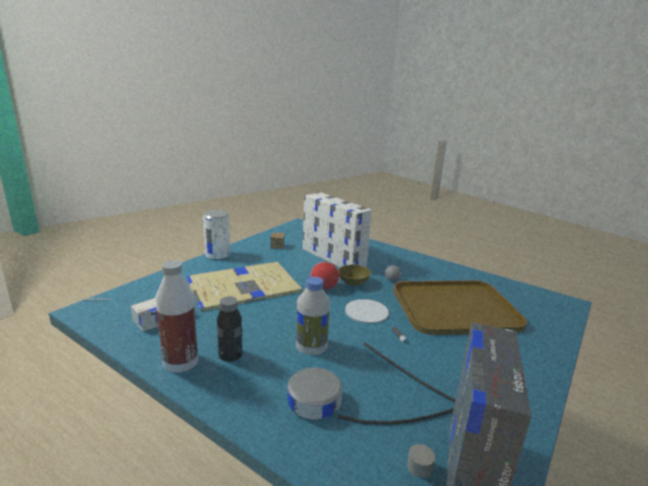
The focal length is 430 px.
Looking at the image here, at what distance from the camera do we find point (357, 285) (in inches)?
40.93

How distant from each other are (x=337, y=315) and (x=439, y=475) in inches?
15.99

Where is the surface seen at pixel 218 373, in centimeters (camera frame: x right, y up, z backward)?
(-18.0, -22.2, -73.5)

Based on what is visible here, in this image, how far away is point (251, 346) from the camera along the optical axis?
80.8 centimetres

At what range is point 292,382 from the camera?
67.1 cm

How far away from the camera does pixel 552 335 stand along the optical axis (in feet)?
2.929

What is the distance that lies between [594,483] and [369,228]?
3.381 feet

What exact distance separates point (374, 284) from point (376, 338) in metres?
0.235

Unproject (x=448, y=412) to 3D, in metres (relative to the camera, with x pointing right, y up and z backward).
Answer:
(0.193, -0.264, -0.670)

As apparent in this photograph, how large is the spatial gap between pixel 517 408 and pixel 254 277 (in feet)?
2.355

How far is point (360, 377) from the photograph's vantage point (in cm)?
74.3

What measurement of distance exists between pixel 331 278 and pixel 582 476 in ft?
3.371

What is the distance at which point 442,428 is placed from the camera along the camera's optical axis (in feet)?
2.113

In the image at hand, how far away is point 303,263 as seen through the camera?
3.802ft

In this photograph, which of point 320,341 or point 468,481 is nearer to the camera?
point 468,481

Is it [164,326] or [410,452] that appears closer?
[410,452]

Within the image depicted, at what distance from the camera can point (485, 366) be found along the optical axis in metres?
0.496

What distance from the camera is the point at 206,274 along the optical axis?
1.050 metres

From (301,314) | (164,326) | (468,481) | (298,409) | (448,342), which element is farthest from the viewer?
(448,342)

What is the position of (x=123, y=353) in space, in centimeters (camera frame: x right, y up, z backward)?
(-35.9, -19.8, -77.0)

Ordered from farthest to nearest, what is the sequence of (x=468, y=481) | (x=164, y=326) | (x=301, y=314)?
(x=301, y=314) > (x=164, y=326) > (x=468, y=481)

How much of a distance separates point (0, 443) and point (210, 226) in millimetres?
964
